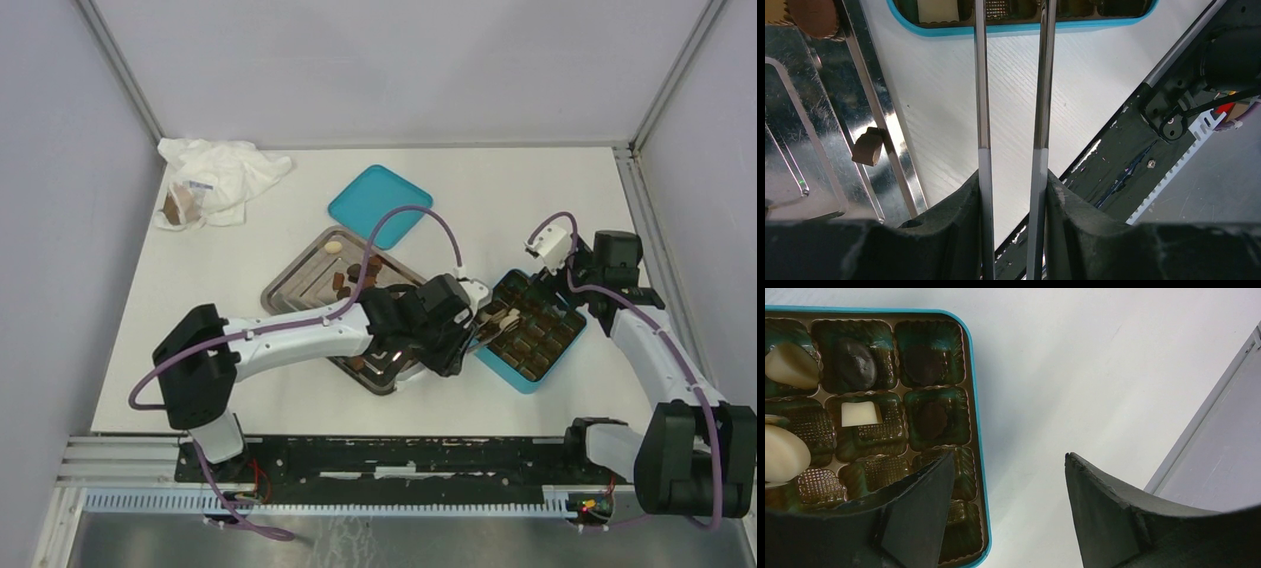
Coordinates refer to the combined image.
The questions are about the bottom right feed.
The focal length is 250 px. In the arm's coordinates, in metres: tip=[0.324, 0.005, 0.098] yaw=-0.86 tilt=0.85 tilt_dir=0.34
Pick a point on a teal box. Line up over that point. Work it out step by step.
Teal box: pixel (974, 405)
Spot straight below the gripper: (973, 437)
Gap right in the image ≈ -0.013 m
Gap up in the image ≈ 0.030 m
Image right, in the arm's axes = (cos(yaw), sin(yaw)) = (cos(-0.86), sin(-0.86)) = (0.652, -0.758)
Image up, in the arm's axes = (-sin(yaw), cos(yaw)) = (0.758, 0.652)
Move = gap right × image right + gap up × image up = -0.013 × (0.652, -0.758) + 0.030 × (0.758, 0.652) = (0.014, 0.029) m
Target = tip + move = (0.324, 0.005) + (0.014, 0.029) = (0.338, 0.034) m
Length of the move = √(0.014² + 0.029²) = 0.032 m
Lined up to begin with (within 0.02 m)? 0.032 ≥ 0.02, so no
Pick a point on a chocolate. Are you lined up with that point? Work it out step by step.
Chocolate: pixel (858, 413)
Spot straight below the gripper: (973, 437)
Gap right in the image ≈ -0.084 m
Gap up in the image ≈ 0.025 m
Image right, in the arm's axes = (cos(yaw), sin(yaw)) = (cos(-0.86), sin(-0.86)) = (0.652, -0.758)
Image up, in the arm's axes = (-sin(yaw), cos(yaw)) = (0.758, 0.652)
Move = gap right × image right + gap up × image up = -0.084 × (0.652, -0.758) + 0.025 × (0.758, 0.652) = (-0.036, 0.080) m
Target = tip + move = (0.324, 0.005) + (-0.036, 0.080) = (0.288, 0.085) m
Length of the move = √((-0.036)² + 0.080²) = 0.088 m
Lined up (within 0.02 m)? 0.088 ≥ 0.02, so no
